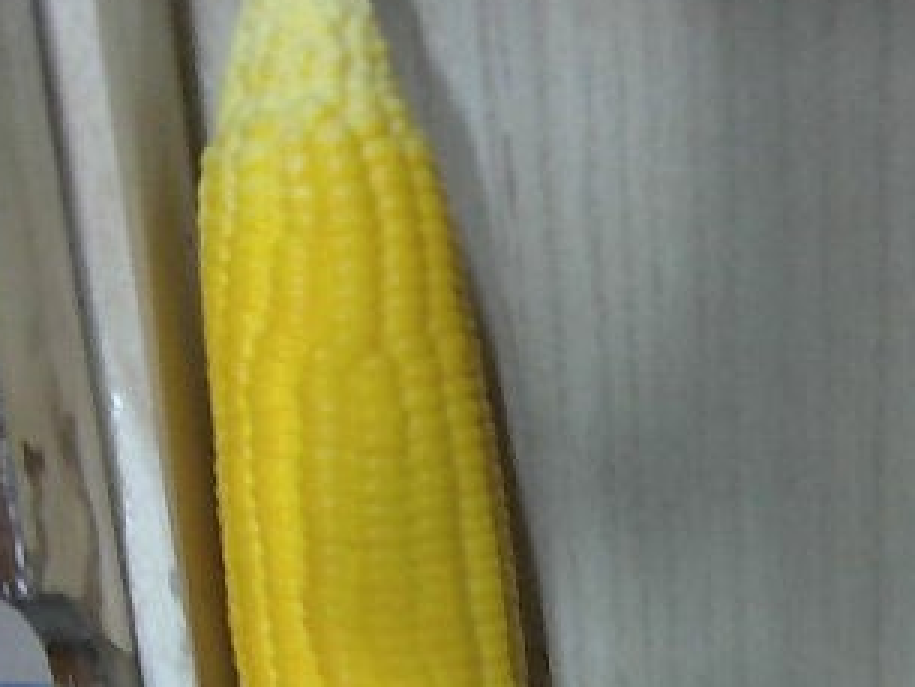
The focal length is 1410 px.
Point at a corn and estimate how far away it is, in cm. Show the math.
Pixel: (361, 481)
Edge pixels: (220, 494), (497, 464)
Span in pixels = sqrt((497 - 220)^2 + (494 - 464)^2) = 279 px
Real span ≈ 4.1 cm
Distance from the camera = focal length * real span / span in pixels = 1410 * 4.1 / 279 = 20.7 cm
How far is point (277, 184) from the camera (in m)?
0.194
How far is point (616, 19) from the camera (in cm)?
21.9
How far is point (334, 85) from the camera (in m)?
0.197
